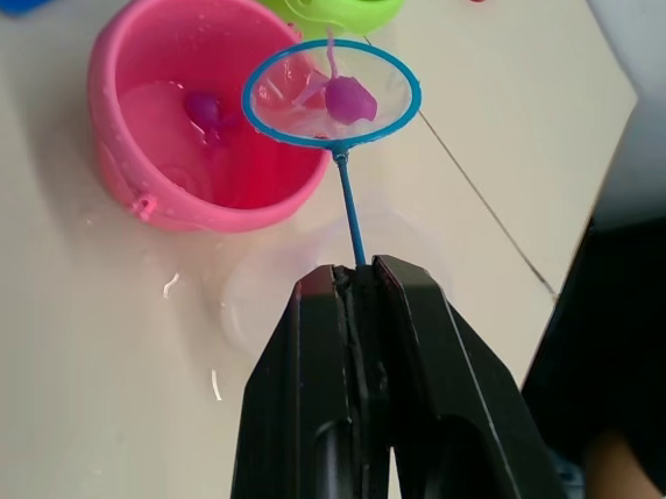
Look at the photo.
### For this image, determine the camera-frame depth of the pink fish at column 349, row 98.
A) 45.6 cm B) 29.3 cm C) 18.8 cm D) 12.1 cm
C

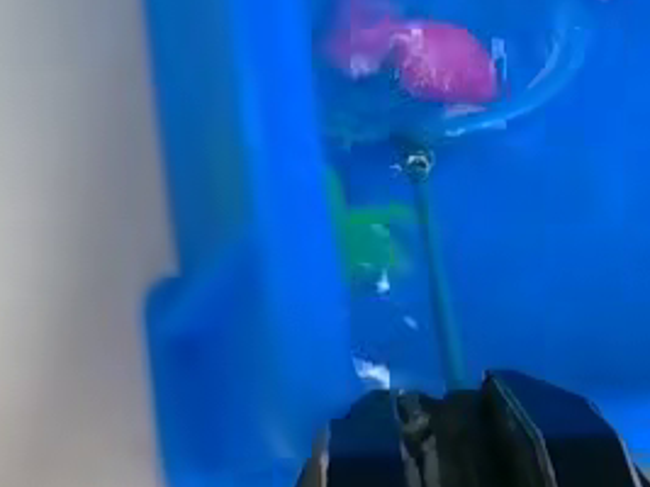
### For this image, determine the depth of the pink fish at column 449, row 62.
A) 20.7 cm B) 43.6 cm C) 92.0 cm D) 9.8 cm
A

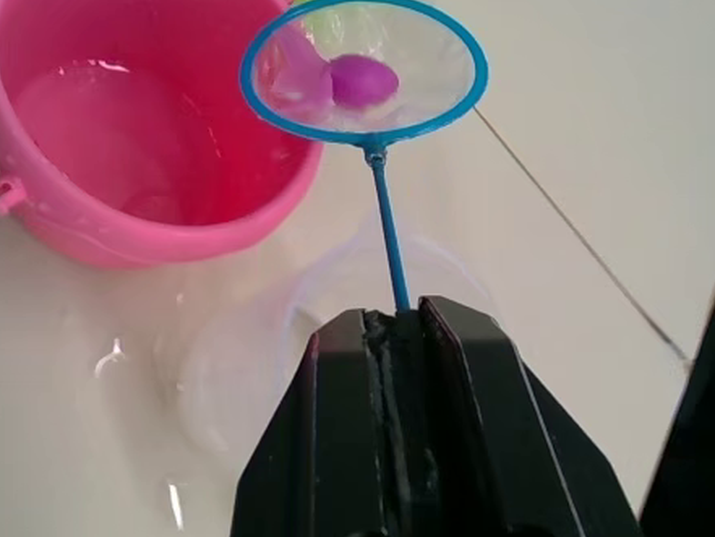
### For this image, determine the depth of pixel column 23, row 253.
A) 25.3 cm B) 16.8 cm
A

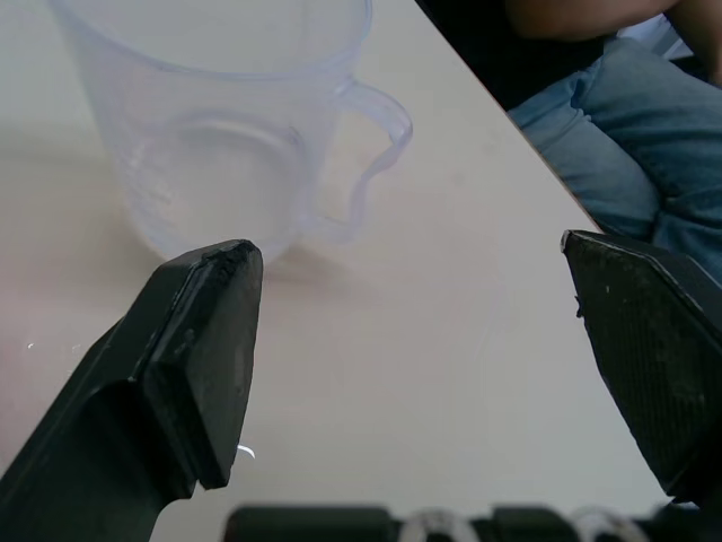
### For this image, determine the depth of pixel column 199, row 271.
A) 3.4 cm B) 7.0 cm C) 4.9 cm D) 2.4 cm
B

